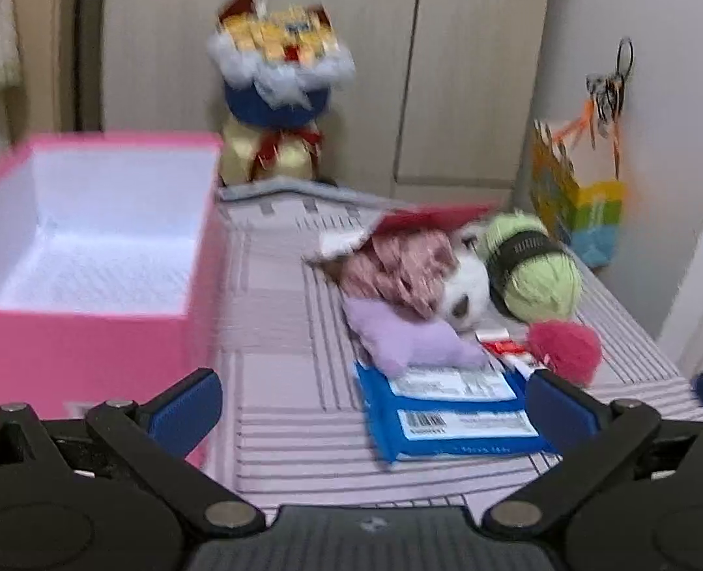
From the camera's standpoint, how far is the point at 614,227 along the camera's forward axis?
821 mm

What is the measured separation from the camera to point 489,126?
45.36 inches

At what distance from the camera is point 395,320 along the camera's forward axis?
0.335m

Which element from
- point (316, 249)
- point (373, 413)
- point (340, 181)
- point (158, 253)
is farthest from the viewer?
point (340, 181)

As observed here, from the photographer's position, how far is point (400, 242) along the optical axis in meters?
0.346

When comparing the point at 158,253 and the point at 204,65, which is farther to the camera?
the point at 204,65

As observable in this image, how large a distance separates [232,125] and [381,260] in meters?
0.667

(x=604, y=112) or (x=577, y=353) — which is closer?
(x=577, y=353)

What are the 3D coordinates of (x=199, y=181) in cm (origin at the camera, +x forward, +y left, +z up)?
(44.0, 14.5, 9.7)

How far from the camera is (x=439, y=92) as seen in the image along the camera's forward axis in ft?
3.555

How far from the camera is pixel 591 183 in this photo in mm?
771

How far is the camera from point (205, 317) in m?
0.288

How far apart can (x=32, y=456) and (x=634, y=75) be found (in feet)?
3.313

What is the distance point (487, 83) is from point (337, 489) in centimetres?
108.8

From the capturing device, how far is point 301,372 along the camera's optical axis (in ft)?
1.117

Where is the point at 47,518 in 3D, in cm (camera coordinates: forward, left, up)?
(5.1, 4.2, -3.2)

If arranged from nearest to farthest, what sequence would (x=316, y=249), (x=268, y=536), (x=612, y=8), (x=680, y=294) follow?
(x=268, y=536), (x=316, y=249), (x=680, y=294), (x=612, y=8)

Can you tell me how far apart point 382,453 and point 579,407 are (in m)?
0.171

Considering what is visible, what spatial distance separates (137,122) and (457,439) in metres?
1.000

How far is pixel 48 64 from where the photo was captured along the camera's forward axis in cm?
94.1

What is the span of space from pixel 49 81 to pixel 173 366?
1149 millimetres

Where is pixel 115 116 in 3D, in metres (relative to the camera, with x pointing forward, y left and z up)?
(0.956, 0.535, 0.373)

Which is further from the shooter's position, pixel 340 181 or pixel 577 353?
pixel 340 181
